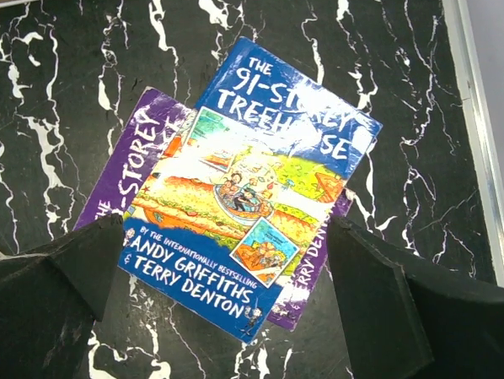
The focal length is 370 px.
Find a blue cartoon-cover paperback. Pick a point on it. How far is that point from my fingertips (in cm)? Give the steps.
Where the fingertips would meet: pixel (221, 223), depth ~ 14.9 cm
Blue cartoon-cover paperback: pixel (238, 193), depth ~ 27.6 cm
Ahead = object depth - fingertip depth = 27.6 - 14.9 = 12.7 cm
Right of the fingertips ~ 0.6 cm
Down from the fingertips ~ -0.7 cm
Total distance = sqrt(ahead**2 + right**2 + down**2) = sqrt(12.7**2 + 0.6**2 + (-0.7)**2) = 12.7 cm
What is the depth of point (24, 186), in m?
0.299
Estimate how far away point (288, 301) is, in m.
0.304
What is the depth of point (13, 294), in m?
0.077
